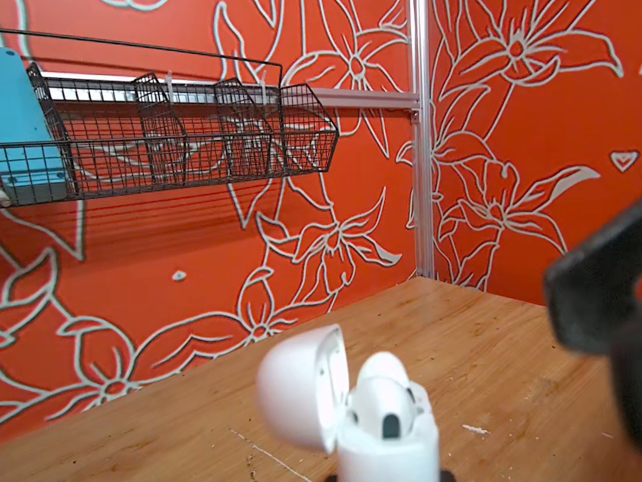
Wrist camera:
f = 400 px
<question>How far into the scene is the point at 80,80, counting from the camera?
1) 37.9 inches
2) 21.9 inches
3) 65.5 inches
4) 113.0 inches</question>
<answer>2) 21.9 inches</answer>
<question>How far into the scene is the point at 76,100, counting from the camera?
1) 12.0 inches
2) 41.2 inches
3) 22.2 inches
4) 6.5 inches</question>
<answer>3) 22.2 inches</answer>
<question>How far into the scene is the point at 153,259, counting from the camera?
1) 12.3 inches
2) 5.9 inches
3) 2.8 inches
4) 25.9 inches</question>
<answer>4) 25.9 inches</answer>
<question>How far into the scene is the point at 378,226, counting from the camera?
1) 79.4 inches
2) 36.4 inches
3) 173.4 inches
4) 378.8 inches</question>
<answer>2) 36.4 inches</answer>
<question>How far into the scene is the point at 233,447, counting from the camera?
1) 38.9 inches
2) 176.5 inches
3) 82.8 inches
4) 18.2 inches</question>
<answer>4) 18.2 inches</answer>
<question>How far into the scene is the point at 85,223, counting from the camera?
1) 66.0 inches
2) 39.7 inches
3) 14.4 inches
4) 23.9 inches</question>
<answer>4) 23.9 inches</answer>
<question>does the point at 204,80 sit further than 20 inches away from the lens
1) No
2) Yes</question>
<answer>2) Yes</answer>
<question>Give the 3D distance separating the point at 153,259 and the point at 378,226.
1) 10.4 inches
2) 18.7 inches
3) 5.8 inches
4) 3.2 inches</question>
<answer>2) 18.7 inches</answer>
